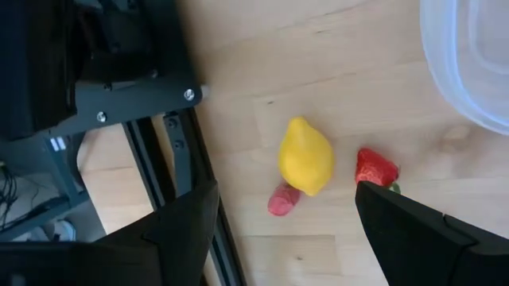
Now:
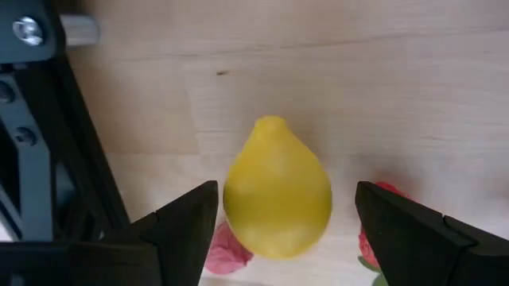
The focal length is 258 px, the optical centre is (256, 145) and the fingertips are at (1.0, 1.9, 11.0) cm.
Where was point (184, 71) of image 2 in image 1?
[252, 103]
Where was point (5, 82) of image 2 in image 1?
[174, 118]
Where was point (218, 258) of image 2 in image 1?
[278, 202]
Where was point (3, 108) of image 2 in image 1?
[171, 130]
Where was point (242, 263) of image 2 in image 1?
[291, 204]
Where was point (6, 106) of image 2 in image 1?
[173, 129]
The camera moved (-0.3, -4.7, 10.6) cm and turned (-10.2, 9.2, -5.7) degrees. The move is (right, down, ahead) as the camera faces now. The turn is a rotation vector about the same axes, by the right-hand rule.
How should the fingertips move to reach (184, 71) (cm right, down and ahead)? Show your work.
Same point in image 1: (252, 103)
Lens distortion: small
Without the rotation = (252, 103) rotated by (10.2, -9.2, 5.7) degrees = (216, 51)
Parallax in x = 216 − 184 = 32 px
Pixels from centre = 216 − 256 = -40 px
Depth = (focal length × move right − pixels from centre × move ahead) / parallax = (258 × (-0.3) − (-40) × 10.6) / 32 = (-77.4 − (-424)) / 32 = 346.6 / 32 = 10.8 cm
Right of the camera = (x − centre x) × depth / focal length = (184 − 256) × 10.8 / 258 = -3.0 cm
Down from the camera = (y − centre y) × depth / focal length = (71 − 145) × 10.8 / 258 = -3.1 cm
From the fingertips = (right, down, depth) − fingertips = (-3.0, -3.1, 10.8) − (1.0, 1.9, 11.0) = (-4.0, -5.0, -0.2) cm
Between the fingers? no
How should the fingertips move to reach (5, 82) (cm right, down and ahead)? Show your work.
Same point in image 1: (174, 118)
Lens distortion: small
Without the rotation = (174, 118) rotated by (10.2, -9.2, 5.7) degrees = (127, 55)
Parallax in x = 127 − 5 = 122 px
Pixels from centre = 127 − 256 = -129 px
Depth = (focal length × move right − pixels from centre × move ahead) / parallax = (258 × (-0.3) − (-129) × 10.6) / 122 = (-77.4 − (-1367.4)) / 122 = 1290 / 122 = 10.6 cm
Right of the camera = (x − centre x) × depth / focal length = (5 − 256) × 10.6 / 258 = -10.3 cm
Down from the camera = (y − centre y) × depth / focal length = (82 − 145) × 10.6 / 258 = -2.6 cm
From the fingertips = (right, down, depth) − fingertips = (-10.3, -2.6, 10.6) − (1.0, 1.9, 11.0) = (-11.3, -4.5, -0.4) cm
Between the fingers? no
